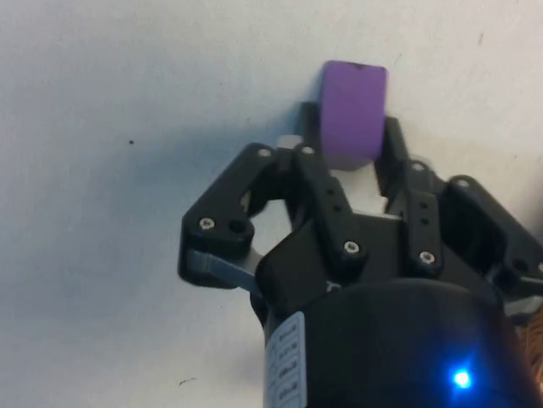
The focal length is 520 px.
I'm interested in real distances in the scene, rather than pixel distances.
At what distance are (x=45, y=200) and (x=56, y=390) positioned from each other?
0.646 feet

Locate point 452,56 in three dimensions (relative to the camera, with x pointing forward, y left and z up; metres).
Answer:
(0.238, -0.082, 0.067)

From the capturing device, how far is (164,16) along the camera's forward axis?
0.220 metres

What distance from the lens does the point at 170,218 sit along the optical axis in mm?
294

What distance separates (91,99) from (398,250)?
16.6 cm

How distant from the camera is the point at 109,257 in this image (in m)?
0.312

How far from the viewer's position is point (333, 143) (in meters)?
0.239

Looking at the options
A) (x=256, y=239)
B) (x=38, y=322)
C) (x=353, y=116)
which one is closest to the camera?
(x=353, y=116)

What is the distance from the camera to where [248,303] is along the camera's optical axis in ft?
1.136

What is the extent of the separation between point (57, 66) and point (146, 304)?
0.549 feet

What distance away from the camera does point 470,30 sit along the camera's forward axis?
0.757 feet

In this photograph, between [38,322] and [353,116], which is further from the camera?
[38,322]

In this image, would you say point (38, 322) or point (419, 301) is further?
point (38, 322)

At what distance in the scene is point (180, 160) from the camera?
26.8cm

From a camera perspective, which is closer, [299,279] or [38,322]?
[299,279]

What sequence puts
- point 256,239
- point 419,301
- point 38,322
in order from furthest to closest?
1. point 38,322
2. point 256,239
3. point 419,301

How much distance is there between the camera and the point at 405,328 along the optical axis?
10.8 centimetres

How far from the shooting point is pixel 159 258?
314mm

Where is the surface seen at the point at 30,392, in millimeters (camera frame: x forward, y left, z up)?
(405, 187, -146)

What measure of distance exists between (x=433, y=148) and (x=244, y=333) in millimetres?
185

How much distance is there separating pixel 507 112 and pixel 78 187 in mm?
222

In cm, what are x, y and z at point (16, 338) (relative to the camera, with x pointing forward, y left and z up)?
(35.9, 17.5, -9.2)

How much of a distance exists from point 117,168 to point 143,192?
1.9 centimetres
